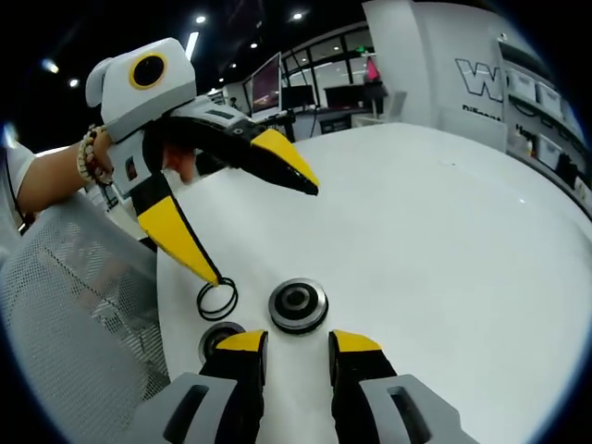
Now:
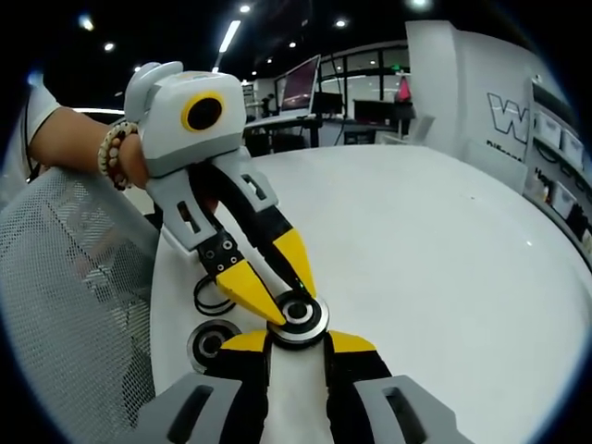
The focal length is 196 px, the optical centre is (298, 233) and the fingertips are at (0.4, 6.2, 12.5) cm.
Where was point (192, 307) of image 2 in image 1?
[198, 316]
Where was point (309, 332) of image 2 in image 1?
[308, 317]
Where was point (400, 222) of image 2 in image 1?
[382, 200]
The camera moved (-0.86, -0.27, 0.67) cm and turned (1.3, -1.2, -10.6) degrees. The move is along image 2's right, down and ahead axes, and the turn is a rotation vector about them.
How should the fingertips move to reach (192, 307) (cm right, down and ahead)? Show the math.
In image 1: (198, 316)
Lens distortion: too large to triangulate
Depth ~ 14.0 cm
Right of the camera ~ -8.9 cm
Down from the camera ~ 6.2 cm
From the fingertips = (right, down, depth) - fingertips = (-8.9, 6.2, 14.0) - (0.4, 6.2, 12.5) = (-9.3, 0.0, 1.5) cm
Is that point where the fingertips would close? no
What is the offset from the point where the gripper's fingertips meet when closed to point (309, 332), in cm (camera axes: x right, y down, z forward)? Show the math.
In image 1: (308, 317)
Lens distortion: too large to triangulate
Depth ~ 10.8 cm
Right of the camera ~ 0.6 cm
Down from the camera ~ 6.0 cm
From the fingertips = (right, down, depth) - fingertips = (0.6, 6.0, 10.8) - (0.4, 6.2, 12.5) = (0.2, -0.2, -1.7) cm
Is that point where the fingertips would close? yes
